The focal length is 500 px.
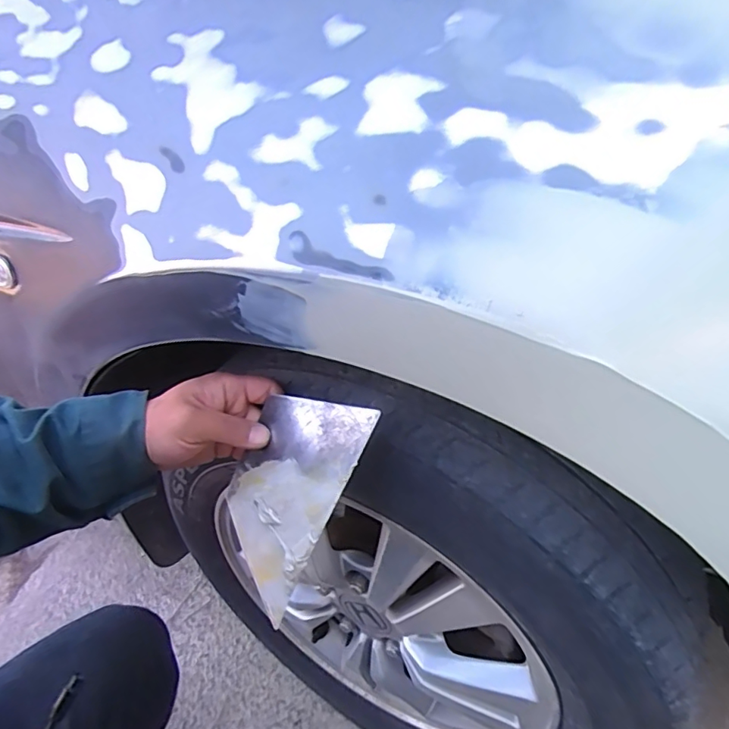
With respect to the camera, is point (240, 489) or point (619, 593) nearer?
point (619, 593)

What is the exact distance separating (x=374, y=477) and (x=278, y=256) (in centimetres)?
19.8

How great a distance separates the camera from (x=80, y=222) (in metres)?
0.400

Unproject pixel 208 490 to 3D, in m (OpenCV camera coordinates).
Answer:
(-0.184, 0.148, 0.586)

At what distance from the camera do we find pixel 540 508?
1.177 ft

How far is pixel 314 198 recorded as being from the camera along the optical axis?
29.6 centimetres

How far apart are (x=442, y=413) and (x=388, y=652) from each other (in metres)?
0.370

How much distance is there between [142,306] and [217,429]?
0.112 m

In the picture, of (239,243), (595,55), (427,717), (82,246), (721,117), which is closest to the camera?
(721,117)

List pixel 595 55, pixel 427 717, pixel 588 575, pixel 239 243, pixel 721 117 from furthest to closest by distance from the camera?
pixel 427 717 → pixel 588 575 → pixel 239 243 → pixel 595 55 → pixel 721 117

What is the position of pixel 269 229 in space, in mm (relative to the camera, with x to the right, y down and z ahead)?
(-59, -84, 308)

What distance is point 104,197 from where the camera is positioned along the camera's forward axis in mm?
380

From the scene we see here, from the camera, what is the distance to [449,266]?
265 mm

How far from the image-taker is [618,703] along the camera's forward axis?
1.268 ft

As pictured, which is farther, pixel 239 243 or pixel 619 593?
pixel 619 593

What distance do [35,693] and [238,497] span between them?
1.157 feet

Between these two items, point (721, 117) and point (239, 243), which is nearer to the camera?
point (721, 117)

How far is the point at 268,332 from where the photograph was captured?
0.337m

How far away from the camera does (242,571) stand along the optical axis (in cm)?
69.6

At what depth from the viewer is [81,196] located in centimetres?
39.3

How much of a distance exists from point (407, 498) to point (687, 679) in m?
0.252

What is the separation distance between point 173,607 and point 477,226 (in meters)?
0.968

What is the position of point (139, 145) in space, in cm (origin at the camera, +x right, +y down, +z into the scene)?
(-16.1, -15.7, 35.7)
